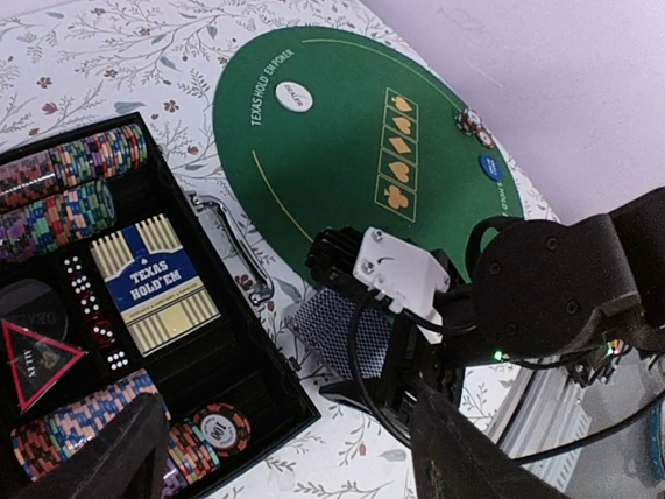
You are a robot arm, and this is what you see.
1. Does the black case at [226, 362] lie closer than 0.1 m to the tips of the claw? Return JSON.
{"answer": false}
